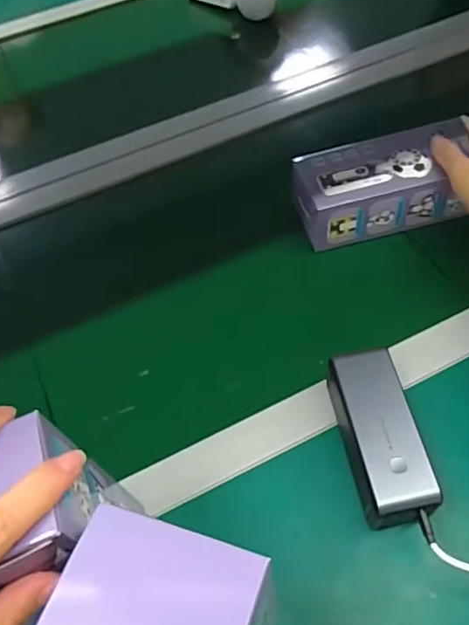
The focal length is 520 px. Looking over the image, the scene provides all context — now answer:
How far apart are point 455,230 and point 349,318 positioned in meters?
0.141

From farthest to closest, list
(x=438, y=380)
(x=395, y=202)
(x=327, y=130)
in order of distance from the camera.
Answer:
(x=327, y=130) → (x=395, y=202) → (x=438, y=380)

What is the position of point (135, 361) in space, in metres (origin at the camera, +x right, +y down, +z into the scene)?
(-0.092, 0.046, 0.493)

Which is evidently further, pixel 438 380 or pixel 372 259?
pixel 372 259

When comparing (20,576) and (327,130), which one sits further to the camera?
(327,130)

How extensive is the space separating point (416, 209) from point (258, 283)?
18.0 centimetres

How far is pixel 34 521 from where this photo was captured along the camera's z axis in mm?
219

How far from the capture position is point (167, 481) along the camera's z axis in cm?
41.8

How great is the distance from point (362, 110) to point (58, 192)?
41.33 inches

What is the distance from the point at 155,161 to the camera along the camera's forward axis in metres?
0.724

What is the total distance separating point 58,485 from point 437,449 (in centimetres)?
35.6

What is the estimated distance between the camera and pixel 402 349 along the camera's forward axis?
1.588ft

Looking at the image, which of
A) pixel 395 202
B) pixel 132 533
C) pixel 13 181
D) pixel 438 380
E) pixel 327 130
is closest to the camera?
pixel 132 533

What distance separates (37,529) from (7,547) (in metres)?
0.013

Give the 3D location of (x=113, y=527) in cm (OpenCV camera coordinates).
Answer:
(-5.2, 9.3, 22.5)

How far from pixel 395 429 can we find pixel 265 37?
725 mm

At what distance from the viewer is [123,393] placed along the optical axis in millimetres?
484

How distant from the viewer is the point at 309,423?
44.2 cm

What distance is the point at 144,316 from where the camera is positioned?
511mm

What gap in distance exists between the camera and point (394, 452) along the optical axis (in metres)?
0.368

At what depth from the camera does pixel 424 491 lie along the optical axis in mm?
353

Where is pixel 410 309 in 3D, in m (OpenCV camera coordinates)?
(0.183, -0.003, 0.534)
